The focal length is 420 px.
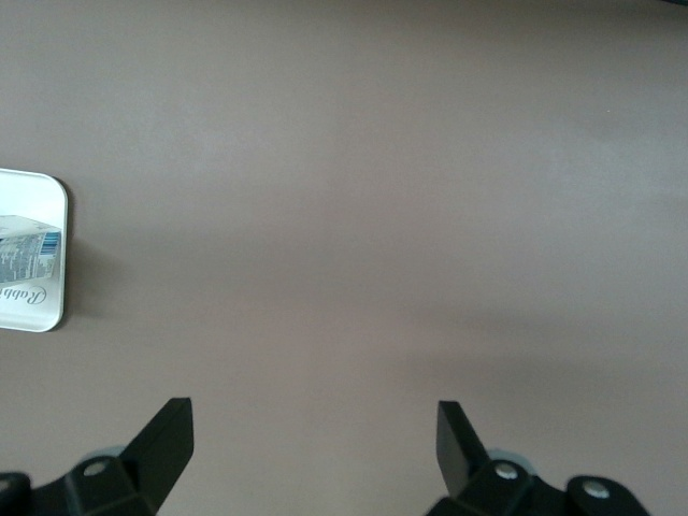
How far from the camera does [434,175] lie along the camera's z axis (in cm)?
55.3

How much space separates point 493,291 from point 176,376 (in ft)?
1.526

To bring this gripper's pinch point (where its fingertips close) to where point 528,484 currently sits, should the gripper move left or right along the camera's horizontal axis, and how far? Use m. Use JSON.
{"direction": "right", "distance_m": 0.055}

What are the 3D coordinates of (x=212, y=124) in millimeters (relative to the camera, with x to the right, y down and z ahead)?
(-178, -179, 548)

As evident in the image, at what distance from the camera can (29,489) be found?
0.348 feet

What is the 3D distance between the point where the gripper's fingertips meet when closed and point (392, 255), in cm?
41.6

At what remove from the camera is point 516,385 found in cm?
58.9

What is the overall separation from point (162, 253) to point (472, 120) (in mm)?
454

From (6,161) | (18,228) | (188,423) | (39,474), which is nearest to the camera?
(188,423)

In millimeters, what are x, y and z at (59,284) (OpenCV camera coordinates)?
(-399, 34, 572)

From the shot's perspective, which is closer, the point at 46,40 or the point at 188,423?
the point at 188,423

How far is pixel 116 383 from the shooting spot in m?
0.599

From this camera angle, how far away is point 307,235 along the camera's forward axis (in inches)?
22.30

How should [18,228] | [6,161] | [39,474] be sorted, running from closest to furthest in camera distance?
[18,228] → [6,161] → [39,474]

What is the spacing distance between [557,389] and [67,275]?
712mm

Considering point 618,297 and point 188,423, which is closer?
point 188,423

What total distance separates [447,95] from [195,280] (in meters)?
0.421

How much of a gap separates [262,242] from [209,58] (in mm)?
249

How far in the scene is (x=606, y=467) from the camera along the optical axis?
1.973ft

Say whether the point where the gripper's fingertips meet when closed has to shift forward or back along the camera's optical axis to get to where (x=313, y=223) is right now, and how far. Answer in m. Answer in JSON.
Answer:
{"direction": "forward", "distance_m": 0.400}

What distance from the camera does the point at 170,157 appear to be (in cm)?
55.5

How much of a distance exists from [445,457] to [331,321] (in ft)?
1.478

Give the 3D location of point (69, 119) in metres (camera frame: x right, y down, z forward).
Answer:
(-0.370, -0.187, 0.550)

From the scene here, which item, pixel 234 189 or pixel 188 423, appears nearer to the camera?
pixel 188 423

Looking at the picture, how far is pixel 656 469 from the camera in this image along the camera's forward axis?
1.971 feet

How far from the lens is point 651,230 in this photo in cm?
55.8

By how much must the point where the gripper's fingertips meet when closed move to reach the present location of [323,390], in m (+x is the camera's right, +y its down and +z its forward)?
(-0.023, 0.128, 0.432)
